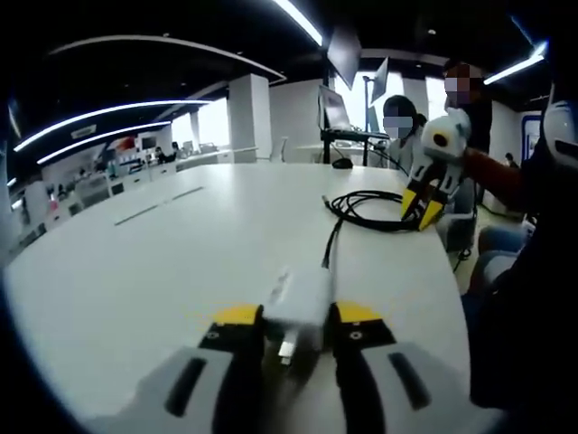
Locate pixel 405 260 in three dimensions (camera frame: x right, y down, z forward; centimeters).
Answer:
(11.7, 4.6, 17.2)

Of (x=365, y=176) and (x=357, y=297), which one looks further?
(x=365, y=176)

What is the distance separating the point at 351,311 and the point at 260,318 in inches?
1.94

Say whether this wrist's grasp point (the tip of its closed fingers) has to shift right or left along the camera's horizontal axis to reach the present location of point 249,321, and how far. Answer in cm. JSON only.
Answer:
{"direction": "left", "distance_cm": 2.0}

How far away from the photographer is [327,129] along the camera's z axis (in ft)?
2.58

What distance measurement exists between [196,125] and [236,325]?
6959 mm

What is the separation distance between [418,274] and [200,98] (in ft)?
21.39

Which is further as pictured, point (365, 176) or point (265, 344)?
point (365, 176)

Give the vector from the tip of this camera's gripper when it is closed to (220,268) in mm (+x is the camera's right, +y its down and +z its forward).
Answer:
(-71, 2, 56)

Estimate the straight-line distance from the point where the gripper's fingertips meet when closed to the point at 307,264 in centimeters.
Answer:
6.1

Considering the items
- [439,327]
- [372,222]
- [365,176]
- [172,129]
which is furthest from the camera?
[172,129]

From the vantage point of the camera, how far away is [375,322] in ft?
0.26

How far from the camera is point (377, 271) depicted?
0.16m

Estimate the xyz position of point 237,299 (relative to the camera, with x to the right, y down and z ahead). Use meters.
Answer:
(-0.045, 0.068, 0.142)

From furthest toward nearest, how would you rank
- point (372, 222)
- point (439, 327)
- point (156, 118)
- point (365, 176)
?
point (156, 118) → point (365, 176) → point (372, 222) → point (439, 327)

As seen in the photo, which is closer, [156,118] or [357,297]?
[357,297]

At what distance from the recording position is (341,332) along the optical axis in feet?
0.24

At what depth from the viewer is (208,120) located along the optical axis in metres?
5.13

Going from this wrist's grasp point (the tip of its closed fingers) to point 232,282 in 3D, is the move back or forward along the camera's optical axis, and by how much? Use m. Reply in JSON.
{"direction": "forward", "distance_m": 0.038}

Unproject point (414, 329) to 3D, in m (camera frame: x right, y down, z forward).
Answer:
(0.086, 0.080, 0.097)

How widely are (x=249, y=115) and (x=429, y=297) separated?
463.3 cm

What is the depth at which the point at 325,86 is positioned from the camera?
807 mm

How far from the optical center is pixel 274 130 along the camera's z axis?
5007 mm

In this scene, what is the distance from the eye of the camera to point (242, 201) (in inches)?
14.97

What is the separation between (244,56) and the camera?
2.70 metres

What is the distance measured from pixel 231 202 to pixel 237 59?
3958mm

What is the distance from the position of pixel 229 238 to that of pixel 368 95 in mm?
1758
